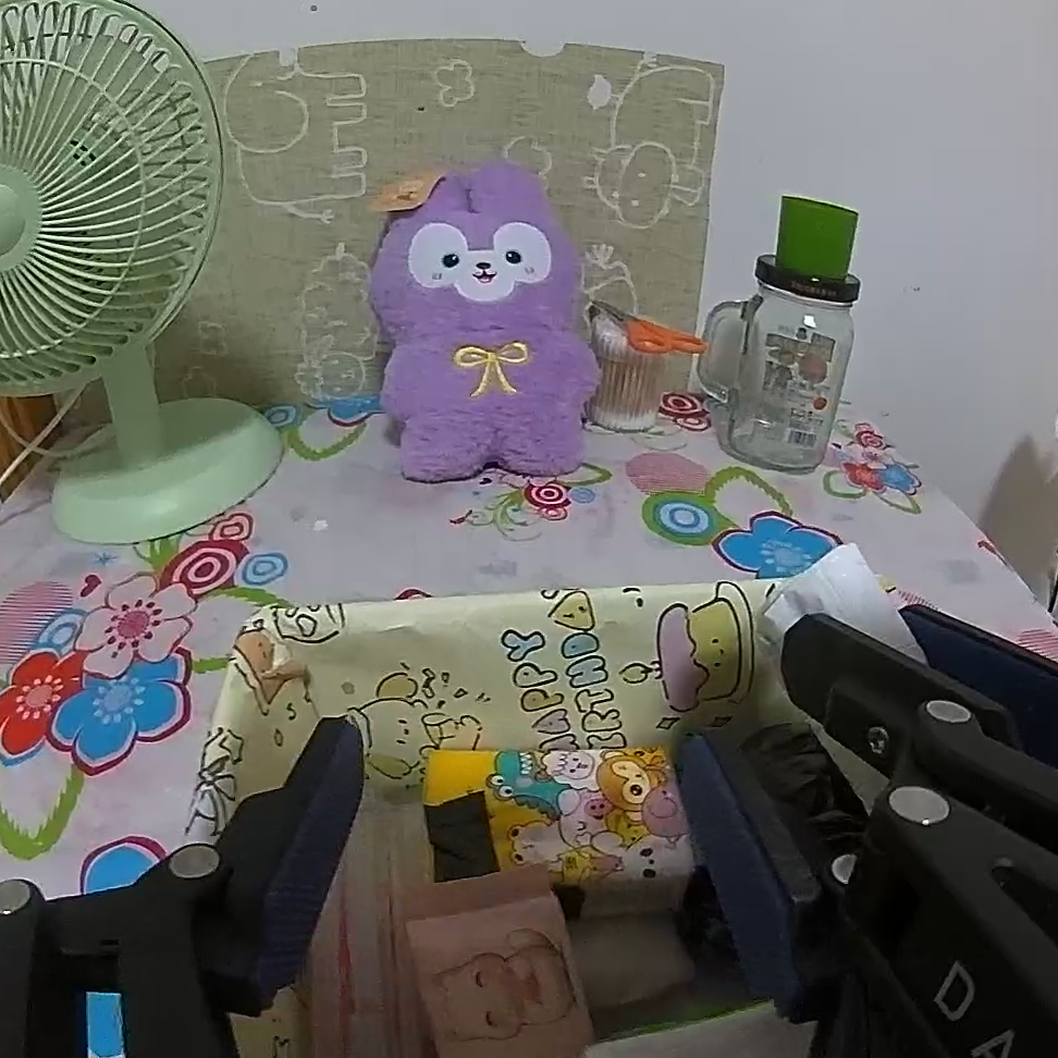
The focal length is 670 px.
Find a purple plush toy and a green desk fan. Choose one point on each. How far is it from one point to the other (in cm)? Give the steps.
Purple plush toy: at (491, 377), depth ≈ 39.0 cm
Green desk fan: at (37, 170), depth ≈ 19.6 cm
Offset across the image ≈ 20.1 cm
Depth offset = 39.0 − 19.6 = 19.4 cm
Total distance = √(offset across the image² + depth offset²) = √(20.1² + 19.4²) = 27.9 cm
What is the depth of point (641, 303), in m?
0.507
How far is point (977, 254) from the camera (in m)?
0.492
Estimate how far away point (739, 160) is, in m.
0.440
